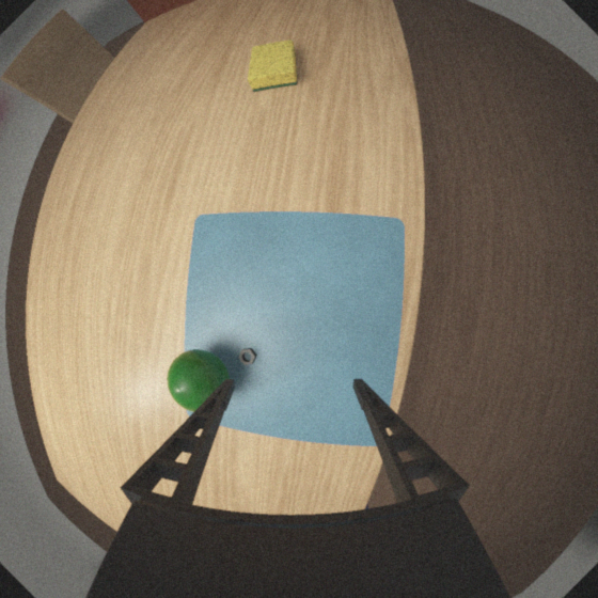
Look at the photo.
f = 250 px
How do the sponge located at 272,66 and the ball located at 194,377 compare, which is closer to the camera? The ball
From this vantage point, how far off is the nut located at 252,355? 9.8 in
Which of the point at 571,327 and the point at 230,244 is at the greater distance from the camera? The point at 571,327
